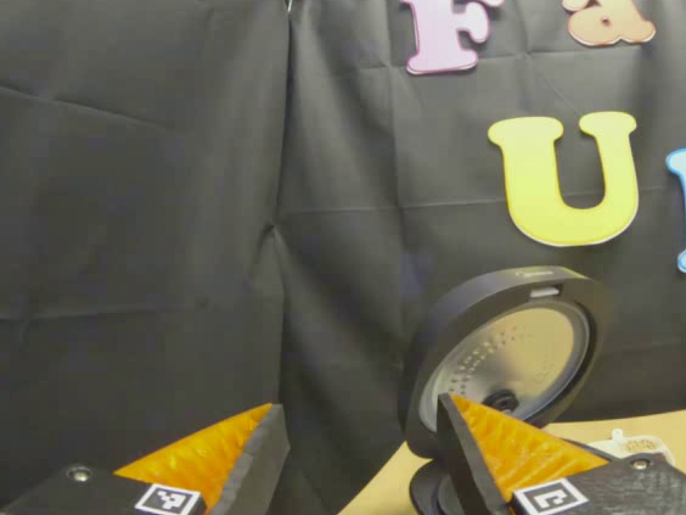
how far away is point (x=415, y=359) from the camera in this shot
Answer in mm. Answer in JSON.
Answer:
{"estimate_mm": 359}
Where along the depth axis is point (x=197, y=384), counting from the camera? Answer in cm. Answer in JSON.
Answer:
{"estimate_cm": 73.9}
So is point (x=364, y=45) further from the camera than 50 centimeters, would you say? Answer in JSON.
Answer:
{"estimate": true}
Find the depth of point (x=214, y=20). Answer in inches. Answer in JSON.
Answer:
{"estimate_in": 31.5}
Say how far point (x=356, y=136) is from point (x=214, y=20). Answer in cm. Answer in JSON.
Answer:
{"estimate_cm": 53.7}
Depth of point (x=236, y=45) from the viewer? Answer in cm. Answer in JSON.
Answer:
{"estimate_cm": 87.5}
